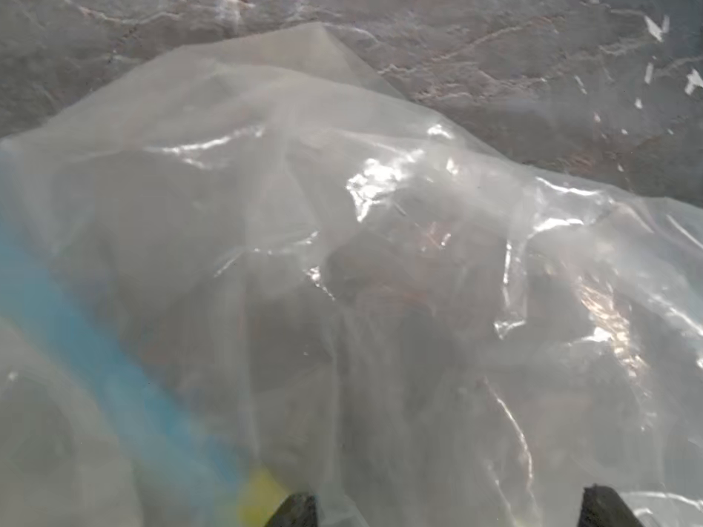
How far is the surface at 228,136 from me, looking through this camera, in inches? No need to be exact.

5 inches

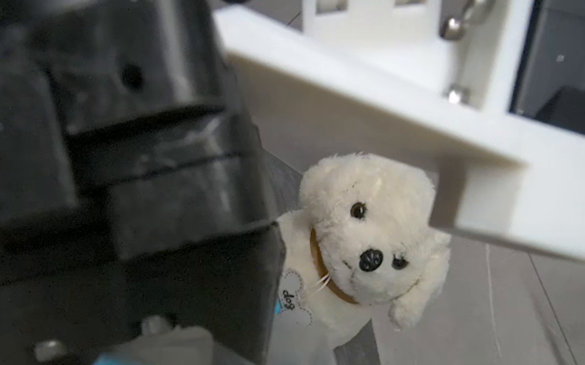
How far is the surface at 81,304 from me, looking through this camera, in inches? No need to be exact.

3 inches

